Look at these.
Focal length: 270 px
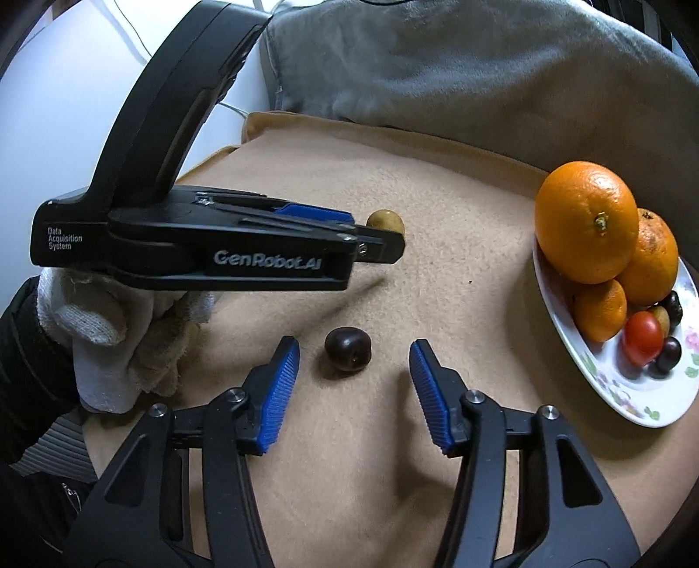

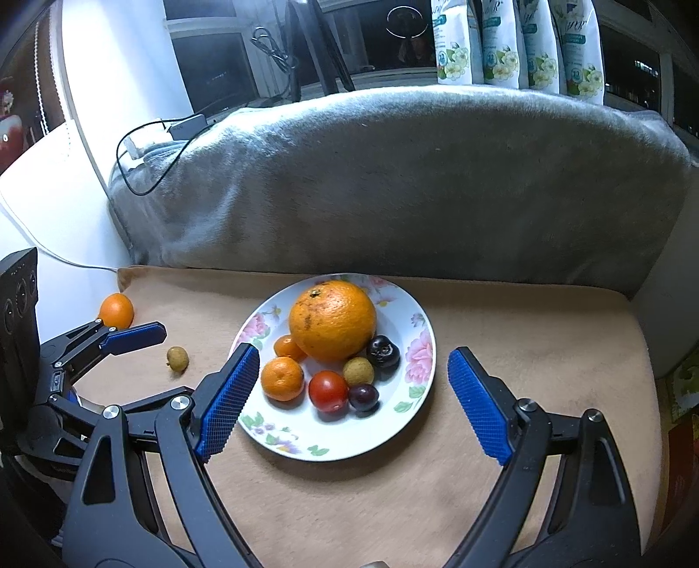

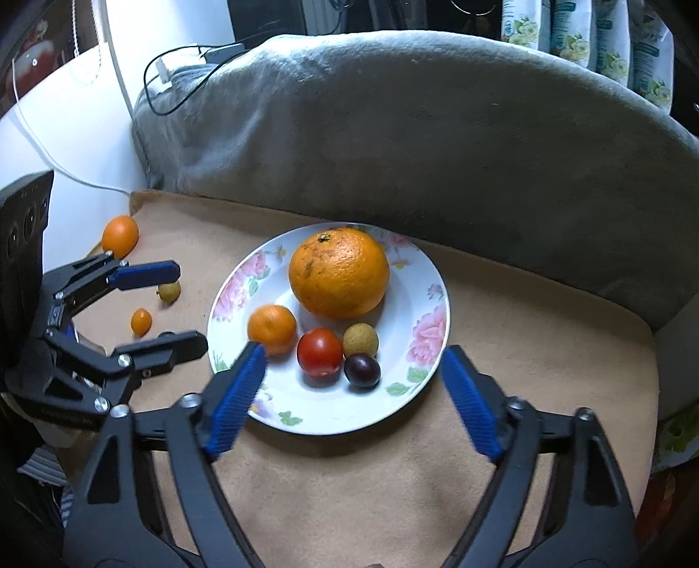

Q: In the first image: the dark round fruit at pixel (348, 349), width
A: It's about 2.3 centimeters across.
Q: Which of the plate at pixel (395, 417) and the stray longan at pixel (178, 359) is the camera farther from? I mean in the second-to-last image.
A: My answer is the stray longan.
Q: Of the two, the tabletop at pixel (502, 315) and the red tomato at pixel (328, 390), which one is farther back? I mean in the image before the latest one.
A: The tabletop, I'd say.
